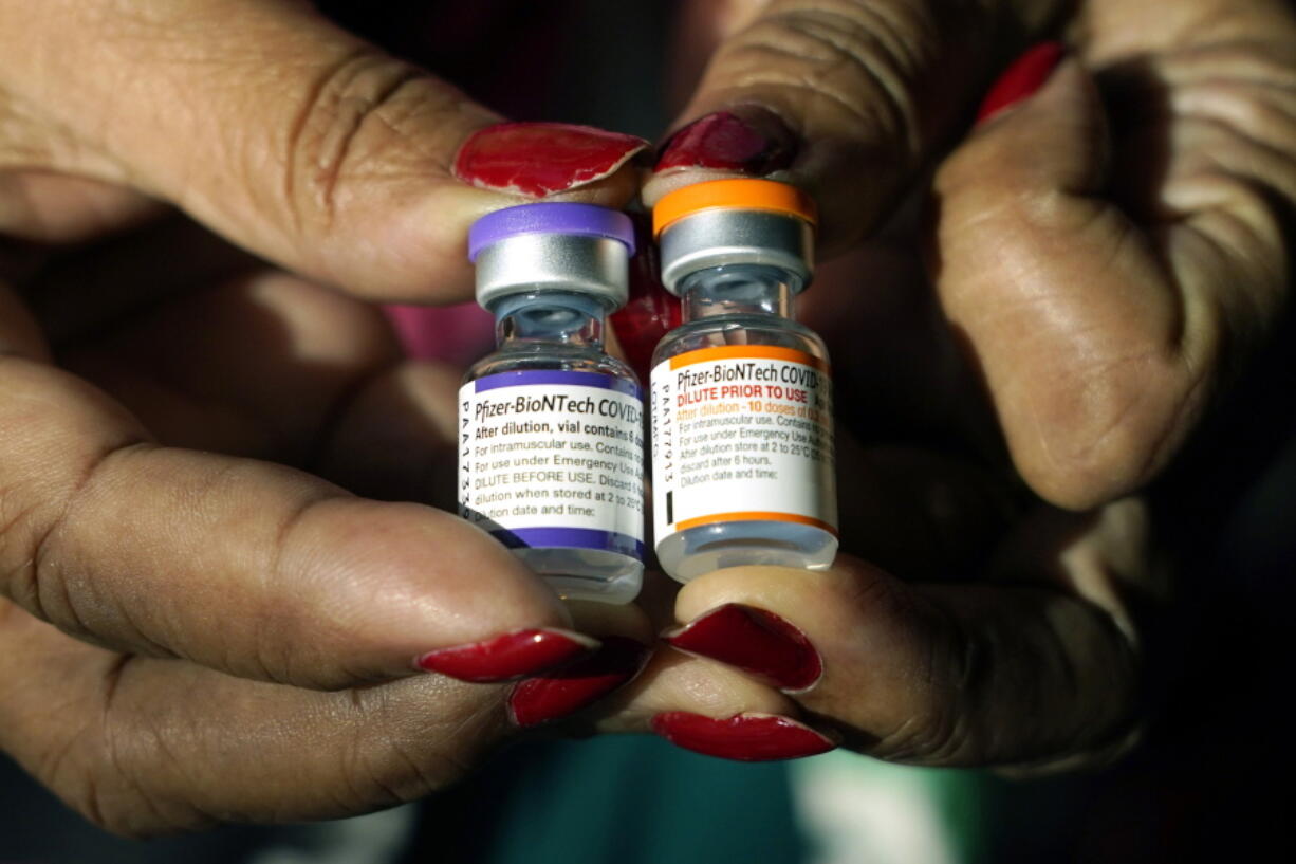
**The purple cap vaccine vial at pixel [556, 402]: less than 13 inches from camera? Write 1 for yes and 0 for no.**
1

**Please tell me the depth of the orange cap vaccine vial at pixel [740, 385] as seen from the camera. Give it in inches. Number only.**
7.0

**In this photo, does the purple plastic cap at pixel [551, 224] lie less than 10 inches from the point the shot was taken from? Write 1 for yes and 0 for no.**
1

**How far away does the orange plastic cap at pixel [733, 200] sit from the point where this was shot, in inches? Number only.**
7.2

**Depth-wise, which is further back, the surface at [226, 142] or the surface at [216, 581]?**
surface at [226, 142]

